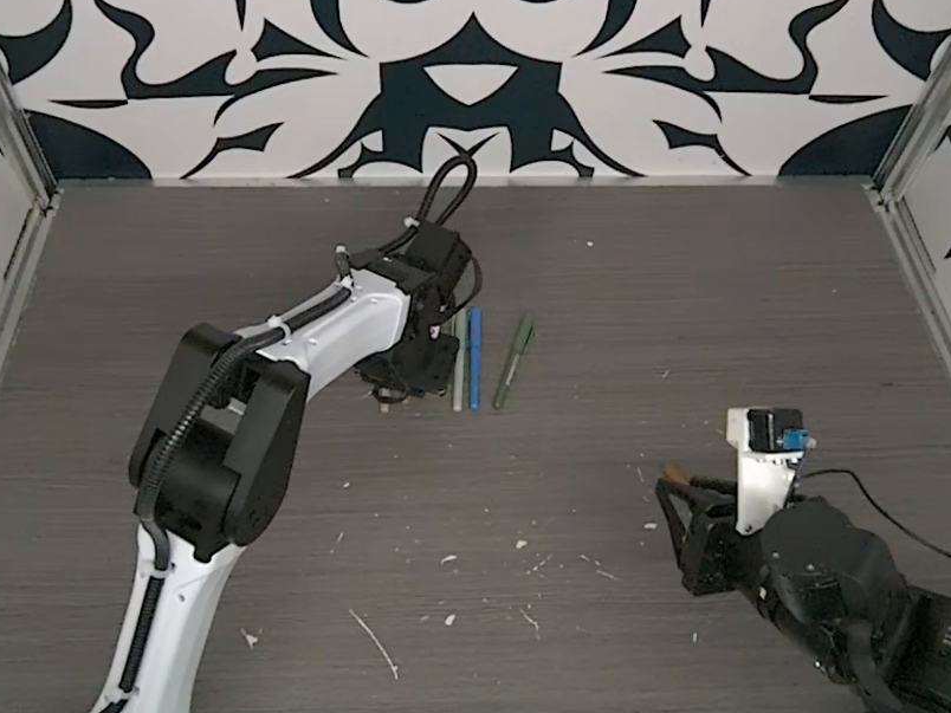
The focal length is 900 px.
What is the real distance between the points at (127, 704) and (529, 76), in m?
0.853
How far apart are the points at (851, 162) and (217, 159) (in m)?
0.901
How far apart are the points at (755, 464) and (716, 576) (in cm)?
8.9
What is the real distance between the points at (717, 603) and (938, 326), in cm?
53.2
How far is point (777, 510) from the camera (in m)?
0.577
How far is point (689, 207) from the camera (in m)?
1.245
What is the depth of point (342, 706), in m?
0.816
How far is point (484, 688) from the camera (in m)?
0.821
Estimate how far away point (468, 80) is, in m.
1.176
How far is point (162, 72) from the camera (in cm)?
115.7
